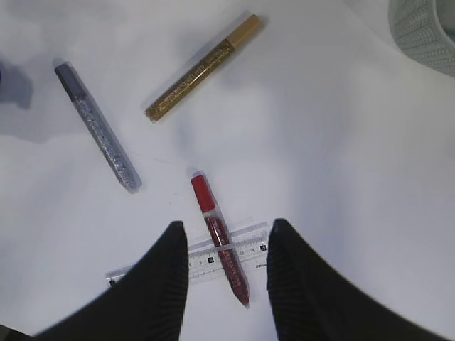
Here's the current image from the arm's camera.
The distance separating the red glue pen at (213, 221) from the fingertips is 8 inches.
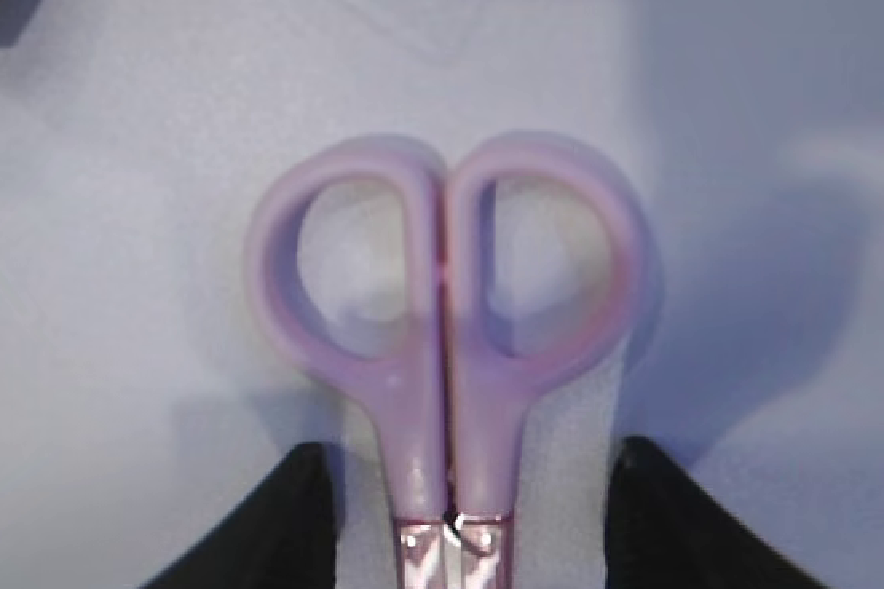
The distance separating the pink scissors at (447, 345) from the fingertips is 1 inch.
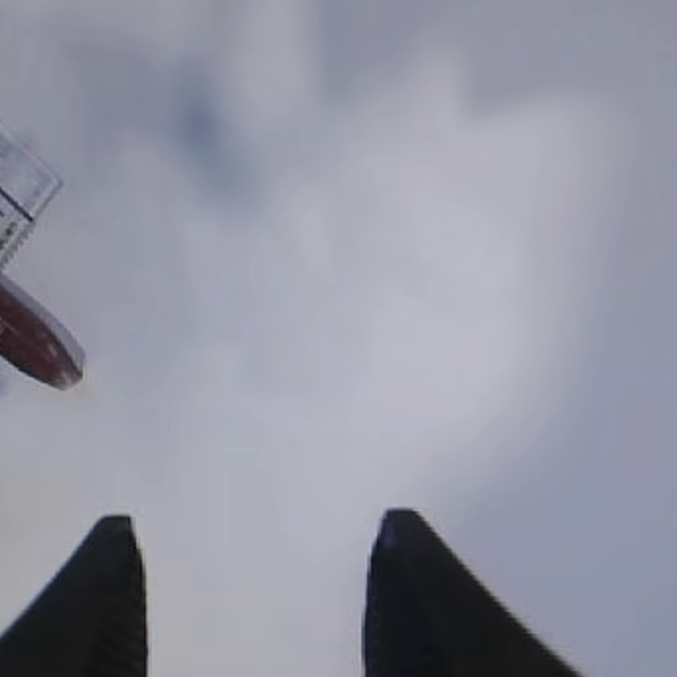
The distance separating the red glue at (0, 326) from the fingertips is 7 inches.
